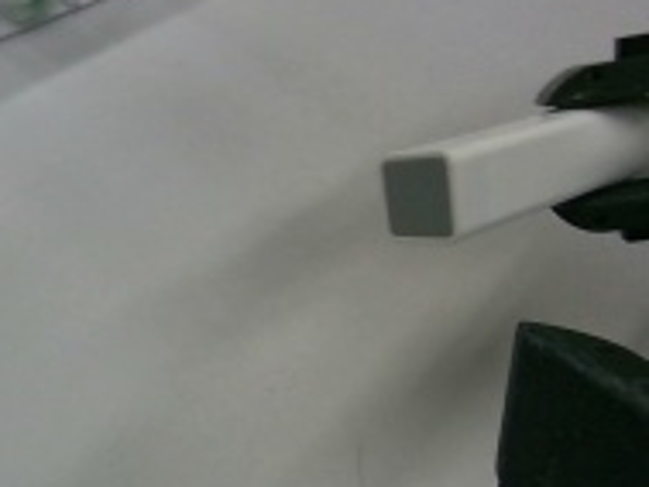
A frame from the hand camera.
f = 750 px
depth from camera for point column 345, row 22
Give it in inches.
Around 14.1 in.
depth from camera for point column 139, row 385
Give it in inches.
Around 7.7 in.
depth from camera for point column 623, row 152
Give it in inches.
Around 8.0 in.
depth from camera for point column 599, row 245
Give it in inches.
Around 12.0 in.
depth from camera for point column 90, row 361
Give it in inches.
Around 7.7 in.
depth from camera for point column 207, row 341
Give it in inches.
Around 8.4 in.
